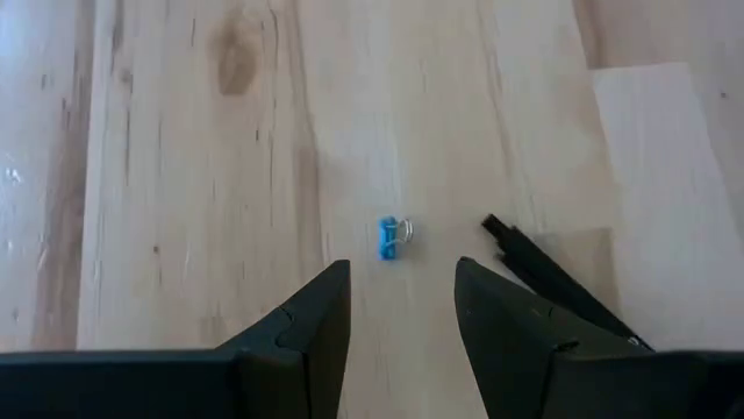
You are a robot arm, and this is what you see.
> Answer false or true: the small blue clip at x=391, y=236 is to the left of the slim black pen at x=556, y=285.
True.
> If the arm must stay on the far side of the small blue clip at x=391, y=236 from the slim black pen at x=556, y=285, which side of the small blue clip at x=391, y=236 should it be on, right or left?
Left.
